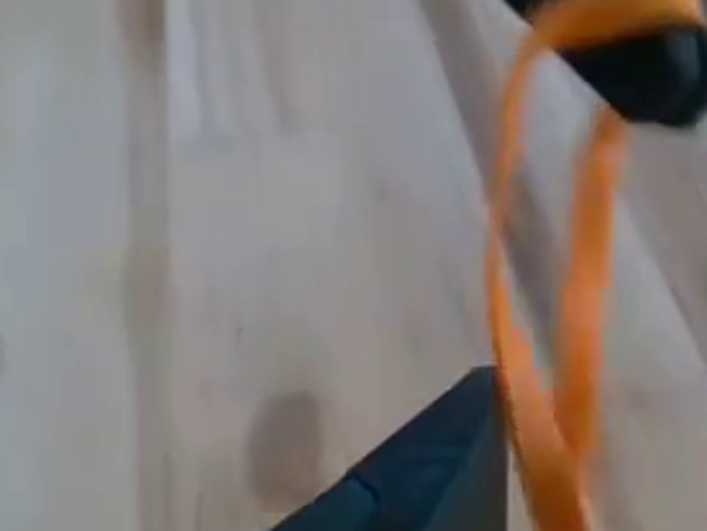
Q: If you stretched a string from pixel 426,268 straight to pixel 16,437, how long would it be? In cm, please.
A: 10.2 centimeters
Q: Nearer to camera: pixel 603,73, or pixel 390,209?
A: pixel 603,73
Q: How far does pixel 3,314 lie from the point of view of this shot? In cm, please.
A: 21.9 centimeters
Q: Is the separation between pixel 16,437 and the camera under 30 centimeters?
A: yes
